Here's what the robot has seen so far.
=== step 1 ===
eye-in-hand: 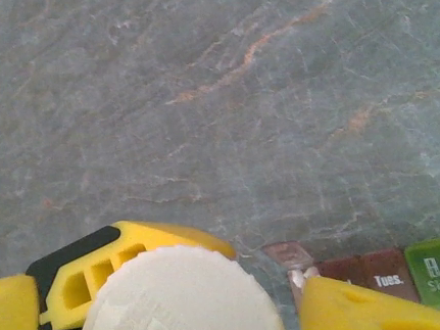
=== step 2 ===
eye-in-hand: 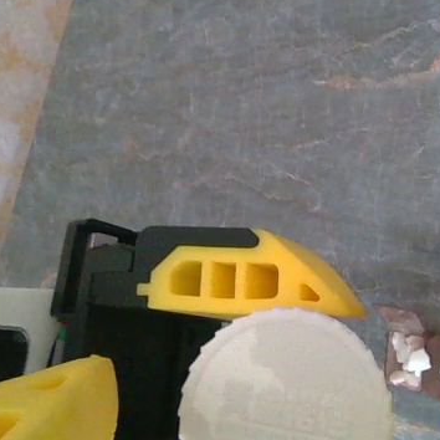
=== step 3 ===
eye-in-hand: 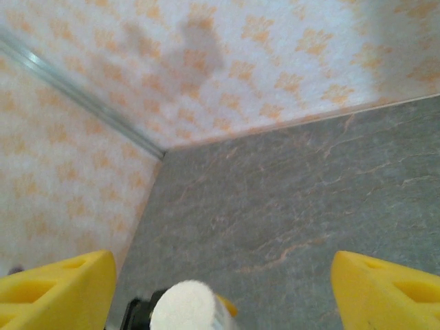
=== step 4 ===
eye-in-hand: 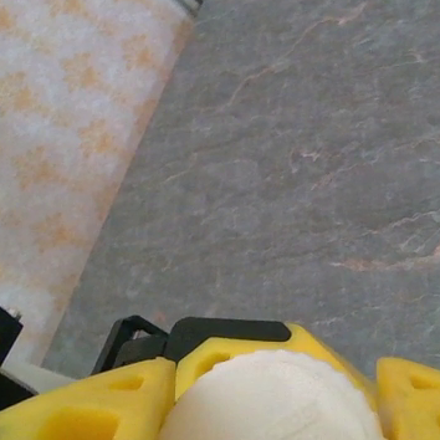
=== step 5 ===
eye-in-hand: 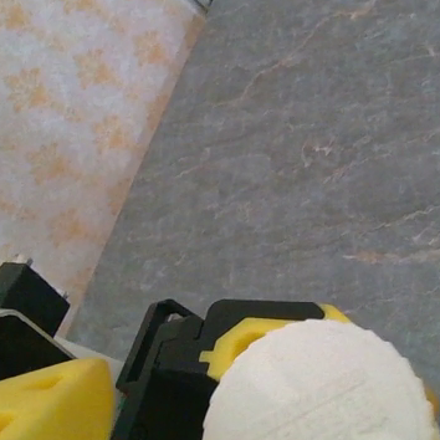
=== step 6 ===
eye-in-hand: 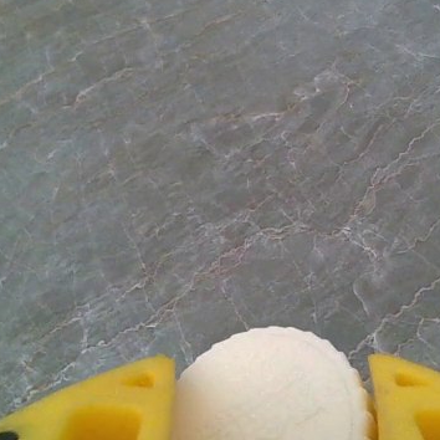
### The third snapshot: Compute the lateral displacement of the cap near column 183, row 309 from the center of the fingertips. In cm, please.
Left: 2.3 centimeters

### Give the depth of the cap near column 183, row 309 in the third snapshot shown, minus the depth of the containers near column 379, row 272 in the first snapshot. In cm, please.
-11.6 centimeters

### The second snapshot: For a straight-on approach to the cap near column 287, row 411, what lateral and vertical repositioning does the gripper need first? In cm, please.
Right: 0.1 centimeters, down: 0.4 centimeters

